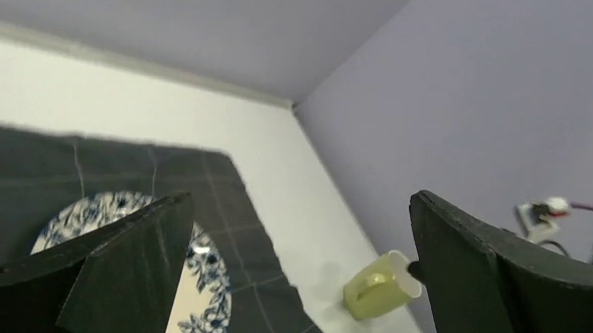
What forward advance puts the fingertips level with the plate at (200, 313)? Answer in centimetres. It's 5.7 centimeters.
Tell me the sideways distance I'd have to cover to line up with the dark grid-lined cloth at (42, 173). Answer in centimetres. Something like 27.9 centimeters left.
gripper has to go left to reach the plate? Yes
